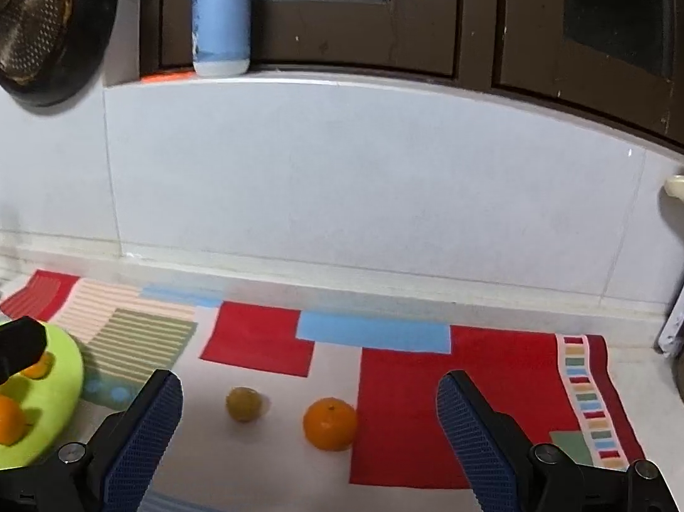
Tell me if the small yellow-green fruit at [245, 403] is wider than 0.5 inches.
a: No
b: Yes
b
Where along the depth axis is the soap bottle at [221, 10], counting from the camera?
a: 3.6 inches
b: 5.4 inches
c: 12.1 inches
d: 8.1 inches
c
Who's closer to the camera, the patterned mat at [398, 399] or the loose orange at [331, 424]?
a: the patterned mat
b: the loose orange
b
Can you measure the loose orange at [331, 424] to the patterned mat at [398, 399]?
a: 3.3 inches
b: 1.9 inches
a
